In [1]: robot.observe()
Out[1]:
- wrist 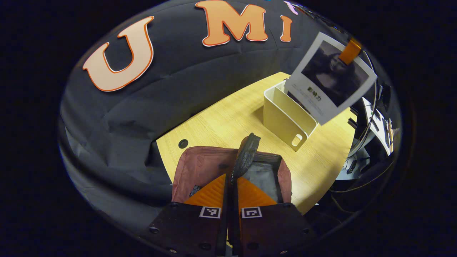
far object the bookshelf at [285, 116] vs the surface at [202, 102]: surface at [202, 102]
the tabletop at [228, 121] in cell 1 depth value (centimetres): 58
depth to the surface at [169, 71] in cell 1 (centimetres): 32
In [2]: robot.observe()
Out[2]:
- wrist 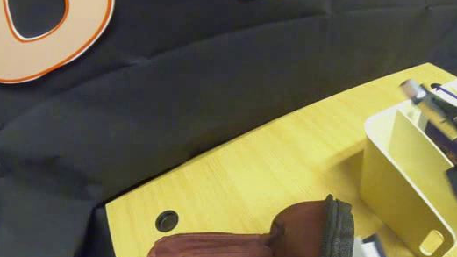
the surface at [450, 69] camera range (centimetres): 80
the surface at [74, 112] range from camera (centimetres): 45
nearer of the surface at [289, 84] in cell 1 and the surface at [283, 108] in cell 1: surface at [289, 84] in cell 1
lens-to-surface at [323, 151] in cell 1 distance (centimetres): 38
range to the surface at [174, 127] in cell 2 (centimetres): 58
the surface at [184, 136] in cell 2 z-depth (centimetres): 61
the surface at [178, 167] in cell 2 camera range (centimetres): 68
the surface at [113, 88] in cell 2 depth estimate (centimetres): 45
